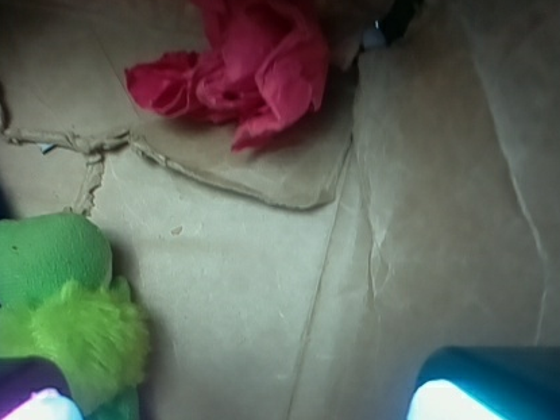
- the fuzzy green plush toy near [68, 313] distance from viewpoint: 4.5 in.
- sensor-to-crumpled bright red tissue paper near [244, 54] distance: 5.0 in.
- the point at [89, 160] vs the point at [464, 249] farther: The point at [89, 160].
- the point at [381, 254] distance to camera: 5.7 in.
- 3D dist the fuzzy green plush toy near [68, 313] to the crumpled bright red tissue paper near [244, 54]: 3.4 in.
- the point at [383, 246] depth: 5.7 in.
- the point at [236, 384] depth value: 5.5 in.
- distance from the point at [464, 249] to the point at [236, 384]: 3.1 in.
